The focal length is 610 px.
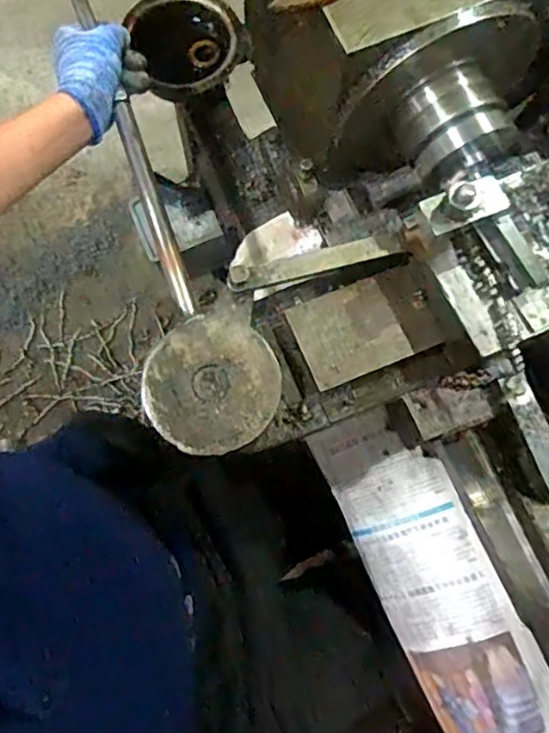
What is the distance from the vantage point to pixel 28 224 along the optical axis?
1.456 m

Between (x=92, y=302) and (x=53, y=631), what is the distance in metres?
0.916

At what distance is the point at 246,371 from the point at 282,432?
0.189ft

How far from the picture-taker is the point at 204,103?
66.7 cm

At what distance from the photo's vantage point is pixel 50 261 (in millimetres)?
1385

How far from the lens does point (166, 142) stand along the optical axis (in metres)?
1.377

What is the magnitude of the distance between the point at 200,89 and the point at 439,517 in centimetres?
49.4

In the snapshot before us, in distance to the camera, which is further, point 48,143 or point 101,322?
point 101,322

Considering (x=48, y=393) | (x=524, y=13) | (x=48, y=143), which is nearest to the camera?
(x=524, y=13)

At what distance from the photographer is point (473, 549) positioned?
55.1 centimetres

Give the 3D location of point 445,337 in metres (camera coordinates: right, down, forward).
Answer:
(0.126, -0.023, 0.467)

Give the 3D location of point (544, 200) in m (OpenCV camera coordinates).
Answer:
(0.193, -0.120, 0.448)

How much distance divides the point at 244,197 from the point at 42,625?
473 millimetres

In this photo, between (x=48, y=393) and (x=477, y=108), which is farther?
(x=48, y=393)

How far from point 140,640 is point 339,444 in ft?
0.854

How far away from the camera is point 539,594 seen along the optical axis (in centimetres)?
46.6

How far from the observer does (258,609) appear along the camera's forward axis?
0.632 meters

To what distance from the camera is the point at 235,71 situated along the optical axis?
2.112 ft

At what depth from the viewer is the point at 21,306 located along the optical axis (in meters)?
1.353

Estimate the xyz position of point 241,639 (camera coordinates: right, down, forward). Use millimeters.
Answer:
(-34, 260, 615)

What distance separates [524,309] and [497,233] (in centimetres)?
5.5

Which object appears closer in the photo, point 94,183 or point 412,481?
point 412,481

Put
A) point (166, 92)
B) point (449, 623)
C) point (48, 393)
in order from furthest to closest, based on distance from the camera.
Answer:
point (48, 393) > point (166, 92) > point (449, 623)
